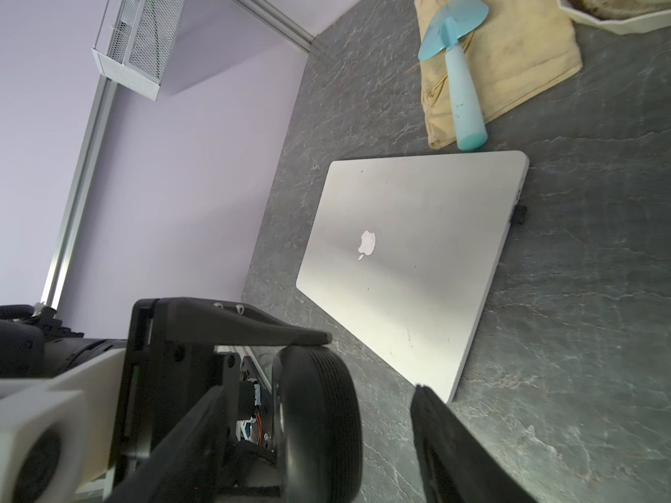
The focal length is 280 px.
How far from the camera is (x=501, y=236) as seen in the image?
0.240m

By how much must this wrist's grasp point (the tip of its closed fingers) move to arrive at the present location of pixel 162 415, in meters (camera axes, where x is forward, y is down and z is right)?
(0.030, 0.022, -0.074)

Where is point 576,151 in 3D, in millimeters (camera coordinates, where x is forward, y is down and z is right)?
(220, -69, 179)

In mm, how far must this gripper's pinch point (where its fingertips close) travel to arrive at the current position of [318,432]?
18

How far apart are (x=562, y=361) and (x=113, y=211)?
0.754m

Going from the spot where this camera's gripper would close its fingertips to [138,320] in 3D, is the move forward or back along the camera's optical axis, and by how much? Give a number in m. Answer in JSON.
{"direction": "forward", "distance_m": 0.041}

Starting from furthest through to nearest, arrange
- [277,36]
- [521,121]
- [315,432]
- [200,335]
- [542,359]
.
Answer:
[277,36] > [521,121] > [542,359] > [200,335] > [315,432]

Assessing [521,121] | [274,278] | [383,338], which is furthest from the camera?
[274,278]

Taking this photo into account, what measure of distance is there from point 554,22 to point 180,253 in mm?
722

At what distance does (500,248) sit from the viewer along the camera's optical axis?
24.1 centimetres

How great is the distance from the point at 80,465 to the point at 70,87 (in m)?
0.697

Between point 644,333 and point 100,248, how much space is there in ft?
2.632

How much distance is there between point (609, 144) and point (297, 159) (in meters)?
0.507

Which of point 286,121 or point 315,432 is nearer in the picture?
point 315,432

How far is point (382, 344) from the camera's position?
31.2 centimetres

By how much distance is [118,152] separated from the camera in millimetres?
567

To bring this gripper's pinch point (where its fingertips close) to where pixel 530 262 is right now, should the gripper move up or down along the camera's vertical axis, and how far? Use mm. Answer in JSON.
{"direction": "up", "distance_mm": 41}

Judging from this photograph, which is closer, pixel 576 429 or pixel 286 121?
pixel 576 429

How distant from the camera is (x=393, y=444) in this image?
0.952 feet

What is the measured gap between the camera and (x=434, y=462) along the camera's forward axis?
0.086 metres

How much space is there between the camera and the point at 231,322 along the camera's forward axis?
0.464 feet

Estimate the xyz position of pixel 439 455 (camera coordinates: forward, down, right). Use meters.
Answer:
(0.084, 0.054, 0.029)

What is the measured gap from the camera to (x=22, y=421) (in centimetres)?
6.8

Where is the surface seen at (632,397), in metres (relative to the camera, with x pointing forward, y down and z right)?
(0.177, 0.079, 0.171)

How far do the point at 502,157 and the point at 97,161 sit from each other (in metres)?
0.709

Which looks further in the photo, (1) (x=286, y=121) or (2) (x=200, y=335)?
(1) (x=286, y=121)

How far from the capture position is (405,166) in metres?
0.340
